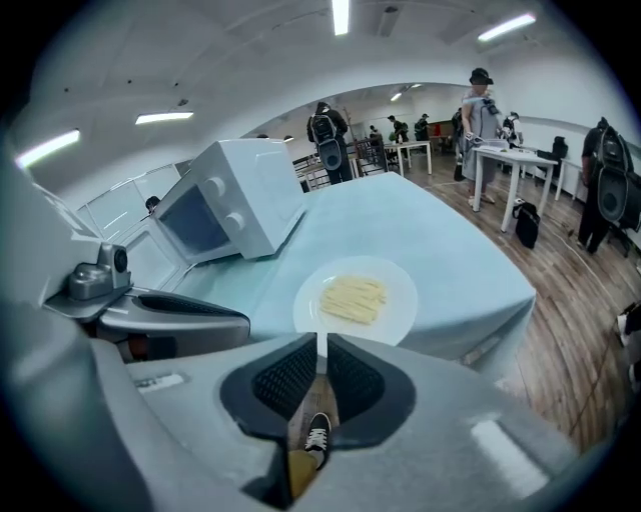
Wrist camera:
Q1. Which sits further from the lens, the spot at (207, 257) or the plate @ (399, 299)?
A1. the spot at (207, 257)

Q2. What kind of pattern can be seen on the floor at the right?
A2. Wood-grain planks

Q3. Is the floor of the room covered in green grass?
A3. No, it isn't

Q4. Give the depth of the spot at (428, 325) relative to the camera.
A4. 0.129 m

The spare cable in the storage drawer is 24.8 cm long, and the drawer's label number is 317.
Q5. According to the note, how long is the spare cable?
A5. The spare cable is 24.8 cm long.

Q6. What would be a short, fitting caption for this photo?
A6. Gripper facing a microwave and a plate of food

